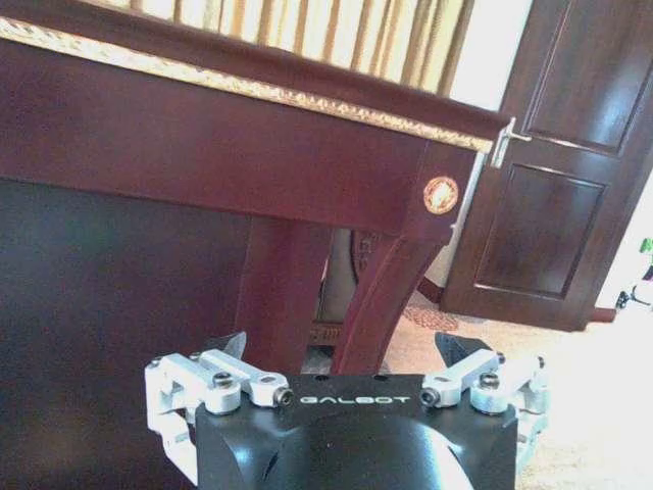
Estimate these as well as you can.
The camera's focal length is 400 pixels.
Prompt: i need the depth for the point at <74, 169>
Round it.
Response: 35 cm, roughly.

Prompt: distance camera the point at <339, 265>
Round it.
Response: About 128 cm from the camera.

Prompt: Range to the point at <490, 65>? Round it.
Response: Maybe 198 cm.

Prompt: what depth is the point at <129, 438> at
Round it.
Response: Depth: 80 cm.

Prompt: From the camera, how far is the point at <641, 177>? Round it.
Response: Somewhere near 199 cm.

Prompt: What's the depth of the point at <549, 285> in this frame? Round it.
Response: 212 cm, roughly.

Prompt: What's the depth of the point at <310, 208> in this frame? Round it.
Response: Approximately 42 cm.

